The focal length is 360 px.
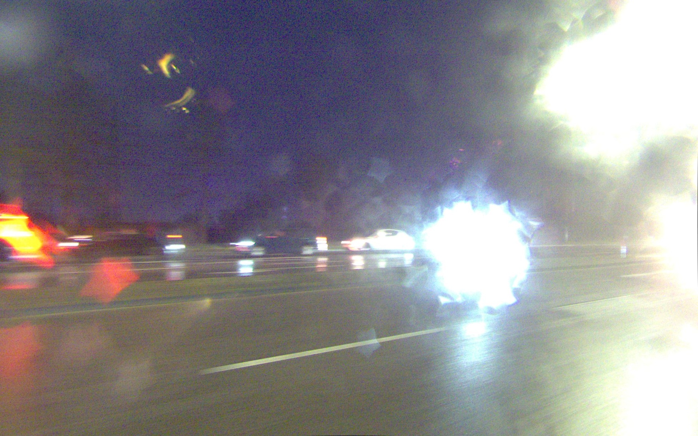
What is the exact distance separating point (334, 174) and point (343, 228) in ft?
91.4

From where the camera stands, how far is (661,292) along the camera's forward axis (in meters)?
8.24

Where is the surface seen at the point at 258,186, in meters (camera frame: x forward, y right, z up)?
(34.61, -9.03, 3.21)

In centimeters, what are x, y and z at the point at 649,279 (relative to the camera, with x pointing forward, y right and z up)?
(1006, 837, -160)

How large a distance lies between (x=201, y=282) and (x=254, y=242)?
975 centimetres

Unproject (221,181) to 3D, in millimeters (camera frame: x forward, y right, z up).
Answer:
(29331, -10678, 3118)

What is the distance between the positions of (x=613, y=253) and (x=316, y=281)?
16.3 m

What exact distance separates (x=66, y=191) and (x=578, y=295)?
32651mm

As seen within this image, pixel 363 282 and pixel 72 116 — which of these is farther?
pixel 72 116

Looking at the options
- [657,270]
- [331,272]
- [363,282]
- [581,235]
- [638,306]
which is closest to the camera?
[638,306]

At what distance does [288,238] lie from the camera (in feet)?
58.8

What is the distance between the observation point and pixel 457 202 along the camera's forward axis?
45070 millimetres

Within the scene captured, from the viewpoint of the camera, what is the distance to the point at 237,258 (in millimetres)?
14381

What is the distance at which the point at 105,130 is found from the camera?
92.6 feet

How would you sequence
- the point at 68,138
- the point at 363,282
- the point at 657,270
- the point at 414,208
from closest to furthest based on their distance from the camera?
the point at 363,282, the point at 657,270, the point at 68,138, the point at 414,208

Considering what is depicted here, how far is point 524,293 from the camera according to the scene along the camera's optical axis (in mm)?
7882

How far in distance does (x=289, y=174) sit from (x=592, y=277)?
27.8 metres

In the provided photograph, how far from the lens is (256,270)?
10.7 metres

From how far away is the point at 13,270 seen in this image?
10.1 metres

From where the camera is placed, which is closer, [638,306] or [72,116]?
[638,306]

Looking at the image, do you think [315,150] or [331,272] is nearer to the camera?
[331,272]

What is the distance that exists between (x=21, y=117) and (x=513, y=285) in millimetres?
23667

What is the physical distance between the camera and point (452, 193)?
149 feet
